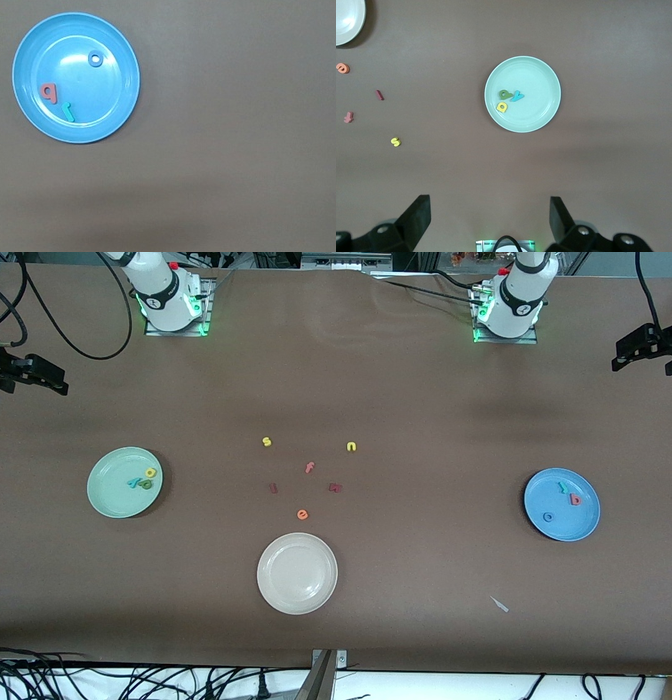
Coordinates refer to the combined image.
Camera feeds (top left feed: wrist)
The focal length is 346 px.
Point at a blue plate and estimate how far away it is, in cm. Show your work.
Position in the image: (109, 92)
Opposite edges: (76, 12), (76, 143)
Span in pixels = 143 - 12 = 131 px
Actual span ≈ 19.9 cm
Depth = focal length * actual span / span in pixels = 346 * 19.9 / 131 = 52.6 cm
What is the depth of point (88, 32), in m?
0.534
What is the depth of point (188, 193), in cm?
60.5
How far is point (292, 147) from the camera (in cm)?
59.4
